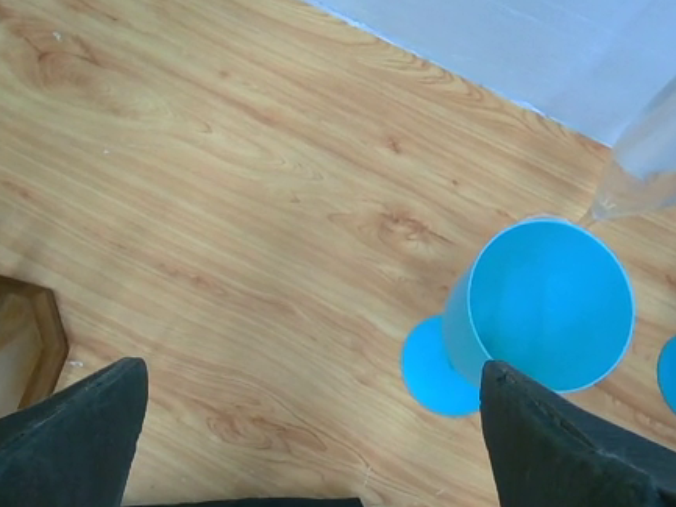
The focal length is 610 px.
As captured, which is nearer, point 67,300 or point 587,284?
point 587,284

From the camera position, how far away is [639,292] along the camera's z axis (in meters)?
0.473

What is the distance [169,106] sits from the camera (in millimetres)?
488

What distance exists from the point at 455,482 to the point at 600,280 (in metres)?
0.183

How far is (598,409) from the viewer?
43.7 cm

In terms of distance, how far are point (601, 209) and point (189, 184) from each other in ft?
0.956

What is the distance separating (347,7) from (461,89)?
118 millimetres

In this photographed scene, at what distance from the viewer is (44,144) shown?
465 millimetres

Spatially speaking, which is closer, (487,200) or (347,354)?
(347,354)

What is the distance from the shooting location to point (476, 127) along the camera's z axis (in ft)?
1.675

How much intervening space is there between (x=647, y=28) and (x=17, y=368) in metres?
0.475

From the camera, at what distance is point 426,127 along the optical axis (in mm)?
506

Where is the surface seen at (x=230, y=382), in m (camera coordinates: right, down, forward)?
(-0.075, 0.090, 0.416)

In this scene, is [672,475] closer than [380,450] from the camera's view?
Yes

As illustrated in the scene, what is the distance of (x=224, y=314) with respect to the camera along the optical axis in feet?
1.421

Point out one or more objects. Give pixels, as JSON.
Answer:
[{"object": "blue glass", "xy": [548, 304]}]

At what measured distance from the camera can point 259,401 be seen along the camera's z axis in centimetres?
41.4

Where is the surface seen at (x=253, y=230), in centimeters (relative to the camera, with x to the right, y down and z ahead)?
(-6.3, -1.7, 45.8)
